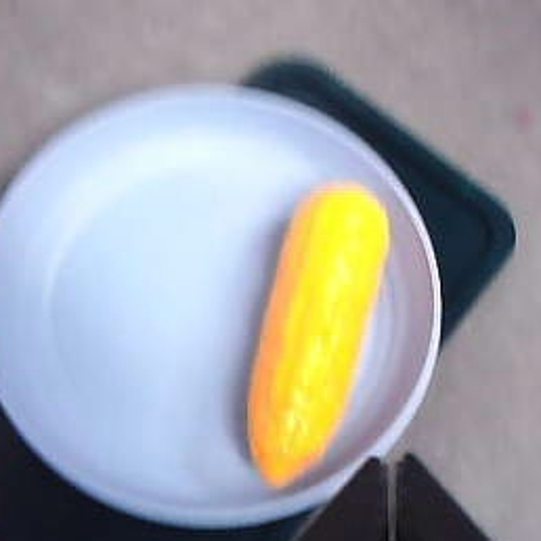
Guess the length of the orange-yellow corn @ <315, 328>. No need to be exact. Reply in plain English.

The true length of the orange-yellow corn @ <315, 328>, not its pixel size, is 15 cm.

I'm curious how wide the orange-yellow corn @ <315, 328> is. No need to be exact. Reply in plain English.

The breadth of the orange-yellow corn @ <315, 328> is about 5 cm.

Using depth, how far is the light-blue plate @ <107, 315> from the flat black tray @ <460, 221>? No need to be exact. Reply in plain English.

The 3D distance between the light-blue plate @ <107, 315> and the flat black tray @ <460, 221> comes to 18 cm.

From this vantage point, how far off is the flat black tray @ <460, 221>? No need to be exact. Reply in plain English.

Along the camera's viewing axis, the flat black tray @ <460, 221> is 50 cm out.

Tell me the distance from the viewpoint to the orange-yellow corn @ <315, 328>. No need to be exact. Reply in plain English.

From the lens, the orange-yellow corn @ <315, 328> is about 42 cm away.

